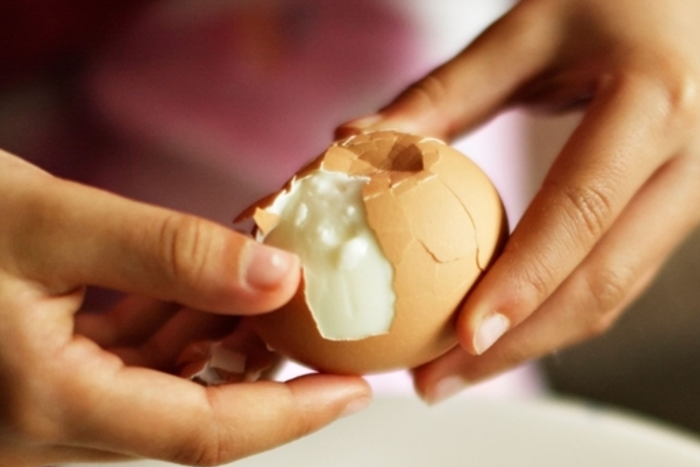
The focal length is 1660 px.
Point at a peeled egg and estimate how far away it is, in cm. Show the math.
Position in the image: (380, 252)
Opposite edges: (298, 361), (454, 149)
Size in pixels = sqrt((454 - 298)**2 + (361 - 149)**2) = 263 px
Physical size ~ 4.7 cm
Distance = focal length * physical size / size in pixels = 1660 * 4.7 / 263 = 29.7 cm
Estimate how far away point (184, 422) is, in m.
0.29
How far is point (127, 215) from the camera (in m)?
0.28
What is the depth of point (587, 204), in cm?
31.6
